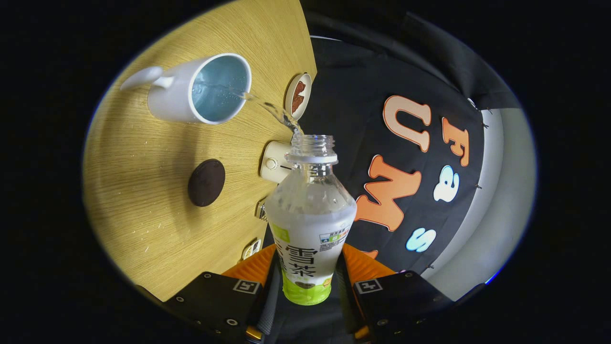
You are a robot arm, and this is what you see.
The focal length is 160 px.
Q1. Is there a bottle in this image?
A1. yes

Q2. Which is nearer to the camera, would you say: the dark round coaster or point x=248, y=166? Tell me briefly.
A2. The dark round coaster, by the look of it.

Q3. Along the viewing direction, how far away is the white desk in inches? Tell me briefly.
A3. I can't see the white desk here.

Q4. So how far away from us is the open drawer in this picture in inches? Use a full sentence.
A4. I don't see the open drawer anywhere in the frame.

